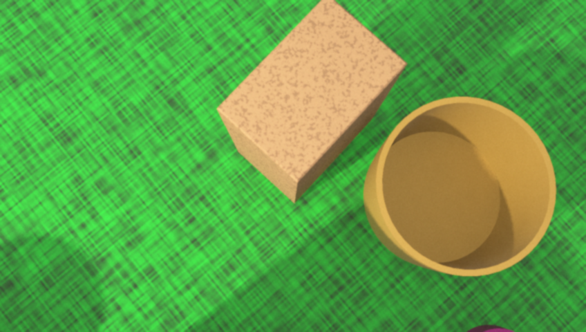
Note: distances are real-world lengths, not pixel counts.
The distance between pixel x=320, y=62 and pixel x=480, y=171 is 16.7cm.
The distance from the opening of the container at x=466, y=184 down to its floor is 6.8cm.
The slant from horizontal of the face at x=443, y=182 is 0 deg.
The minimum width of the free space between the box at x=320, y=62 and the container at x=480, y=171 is 1.6cm.
